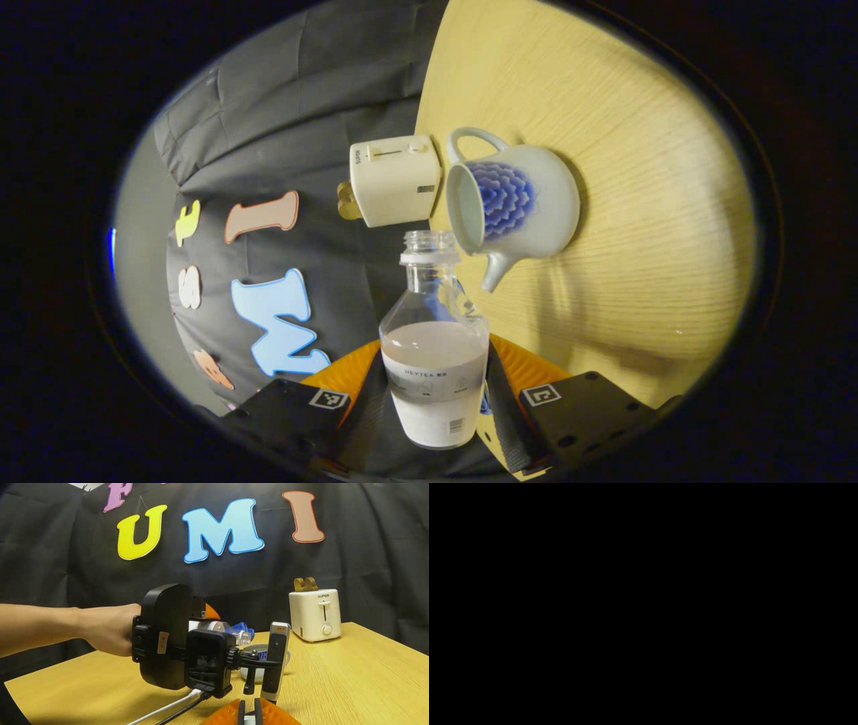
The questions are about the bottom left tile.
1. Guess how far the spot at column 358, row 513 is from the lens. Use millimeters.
605 mm
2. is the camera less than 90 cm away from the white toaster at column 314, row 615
Yep
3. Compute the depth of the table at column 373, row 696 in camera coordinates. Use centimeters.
17.0 cm
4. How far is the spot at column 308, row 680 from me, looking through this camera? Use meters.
0.284 m
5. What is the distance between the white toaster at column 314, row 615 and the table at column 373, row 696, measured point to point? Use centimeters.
34.1 cm
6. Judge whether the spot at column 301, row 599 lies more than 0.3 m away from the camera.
Yep
